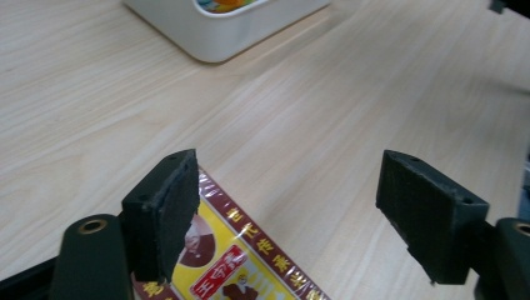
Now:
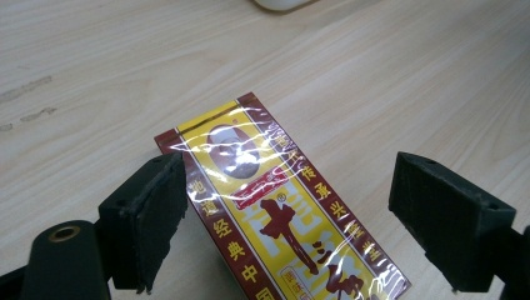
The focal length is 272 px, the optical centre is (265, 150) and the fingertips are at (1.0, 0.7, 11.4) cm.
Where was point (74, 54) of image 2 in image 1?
out of view
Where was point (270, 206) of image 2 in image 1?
[233, 292]
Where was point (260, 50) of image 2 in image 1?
[200, 107]
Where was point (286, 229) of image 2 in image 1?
out of view
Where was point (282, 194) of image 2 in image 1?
[243, 276]
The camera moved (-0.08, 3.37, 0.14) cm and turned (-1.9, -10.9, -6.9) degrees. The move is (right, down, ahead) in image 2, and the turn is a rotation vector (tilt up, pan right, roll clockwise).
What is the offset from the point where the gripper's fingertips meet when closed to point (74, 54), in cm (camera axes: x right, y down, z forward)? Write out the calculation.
Match in image 1: out of view, so can't triangulate
Depth: about 18.9 cm
Right of the camera = (x - centre x) * depth / focal length = (74 - 265) * 18.9 / 272 = -13.3 cm
Down from the camera = (y - centre y) * depth / focal length = (54 - 150) * 18.9 / 272 = -6.7 cm
From the fingertips = (right, down, depth) - fingertips = (-13.3, -6.7, 18.9) - (1.0, 0.7, 11.4) = (-14.3, -7.4, 7.5) cm
Between the fingers? no
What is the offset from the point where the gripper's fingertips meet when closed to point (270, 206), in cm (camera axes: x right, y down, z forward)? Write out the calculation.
Match in image 1: (233, 292)
Lens distortion: small
With the camera's turn undone = (233, 292) rotated by (1.9, 10.9, 6.9) degrees = (269, 278)
Disparity in y = 278 - 206 = 72 px
Pixels from centre = 278 - 150 = 128 px
Depth = (focal length * move down - pixels from centre * move ahead) / disparity = (272 * 3.37 - 128 * 0.14) / 72 = (916.64 - 17.92) / 72 = 898.72 / 72 = 12.5 cm
Right of the camera = (x - centre x) * depth / focal length = (270 - 265) * 12.5 / 272 = 0.2 cm
Down from the camera = (y - centre y) * depth / focal length = (206 - 150) * 12.5 / 272 = 2.6 cm
From the fingertips = (right, down, depth) - fingertips = (0.2, 2.6, 12.5) - (1.0, 0.7, 11.4) = (-0.8, 1.9, 1.1) cm
Between the fingers? no
